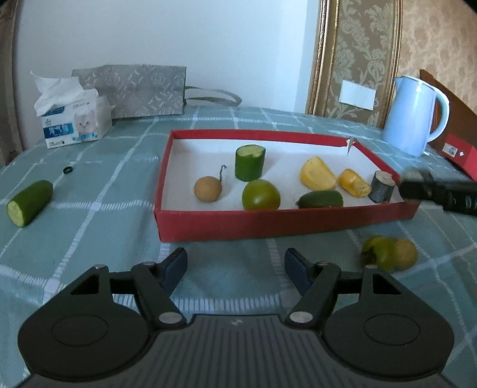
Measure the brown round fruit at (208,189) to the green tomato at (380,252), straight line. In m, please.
approximately 0.16 meters
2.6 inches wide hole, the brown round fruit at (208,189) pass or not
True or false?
true
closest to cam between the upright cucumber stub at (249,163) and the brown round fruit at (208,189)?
the brown round fruit
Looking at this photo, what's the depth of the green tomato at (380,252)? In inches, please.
approximately 6 inches
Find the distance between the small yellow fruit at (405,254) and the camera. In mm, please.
approximately 157 millimeters
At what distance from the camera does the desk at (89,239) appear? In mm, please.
approximately 169 millimeters
